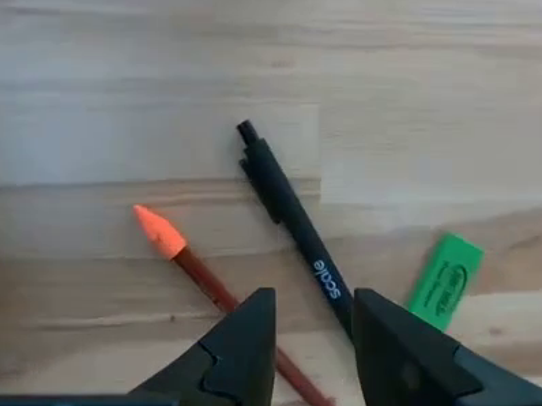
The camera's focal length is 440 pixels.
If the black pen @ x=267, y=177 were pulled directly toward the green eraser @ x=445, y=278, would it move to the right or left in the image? Right
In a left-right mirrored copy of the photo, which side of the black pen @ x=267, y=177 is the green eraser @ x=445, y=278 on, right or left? Left
